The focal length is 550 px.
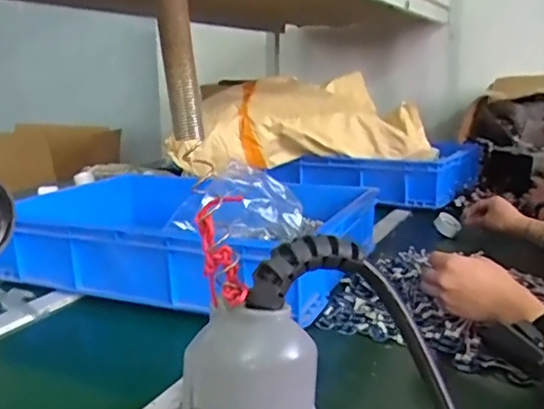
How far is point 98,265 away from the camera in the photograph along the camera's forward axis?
0.837 meters

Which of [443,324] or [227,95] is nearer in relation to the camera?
[443,324]

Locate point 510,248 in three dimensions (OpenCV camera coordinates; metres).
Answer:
(0.491, 0.091, 1.135)

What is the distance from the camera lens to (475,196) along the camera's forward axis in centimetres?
140.9

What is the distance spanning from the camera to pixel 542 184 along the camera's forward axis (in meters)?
1.381

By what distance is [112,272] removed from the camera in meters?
0.833

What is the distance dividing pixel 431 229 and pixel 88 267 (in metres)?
0.756

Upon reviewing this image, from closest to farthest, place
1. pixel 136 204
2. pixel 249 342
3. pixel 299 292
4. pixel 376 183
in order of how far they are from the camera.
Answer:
pixel 249 342, pixel 299 292, pixel 136 204, pixel 376 183

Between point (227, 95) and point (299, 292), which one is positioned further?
point (227, 95)

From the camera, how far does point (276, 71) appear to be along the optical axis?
2211 mm

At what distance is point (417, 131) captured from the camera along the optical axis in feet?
4.607

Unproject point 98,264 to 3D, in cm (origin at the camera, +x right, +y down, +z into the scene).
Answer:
(-26.4, 9.2, 83.7)

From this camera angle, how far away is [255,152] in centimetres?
138.4

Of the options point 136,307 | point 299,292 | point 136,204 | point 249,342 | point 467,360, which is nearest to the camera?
point 249,342

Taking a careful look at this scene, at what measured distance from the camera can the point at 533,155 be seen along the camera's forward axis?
156.2cm

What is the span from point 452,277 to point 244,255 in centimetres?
26.2

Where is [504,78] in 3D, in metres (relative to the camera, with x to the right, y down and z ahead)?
(0.802, -0.434, 1.899)

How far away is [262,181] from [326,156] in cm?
60.7

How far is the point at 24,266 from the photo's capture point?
89.4cm

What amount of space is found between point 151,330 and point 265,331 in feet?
2.488

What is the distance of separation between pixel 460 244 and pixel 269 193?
534mm

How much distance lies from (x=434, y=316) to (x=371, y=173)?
0.682 meters

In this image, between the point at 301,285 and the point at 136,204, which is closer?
the point at 301,285
